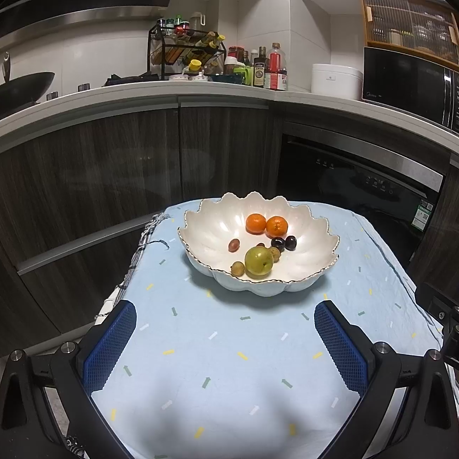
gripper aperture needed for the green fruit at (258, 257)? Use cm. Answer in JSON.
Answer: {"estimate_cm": 4.7}
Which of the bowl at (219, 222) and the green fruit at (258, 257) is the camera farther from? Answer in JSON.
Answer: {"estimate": "bowl"}
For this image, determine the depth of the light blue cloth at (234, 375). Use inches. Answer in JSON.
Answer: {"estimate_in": 8.8}
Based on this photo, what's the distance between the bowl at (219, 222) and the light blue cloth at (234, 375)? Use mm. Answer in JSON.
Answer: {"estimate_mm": 313}
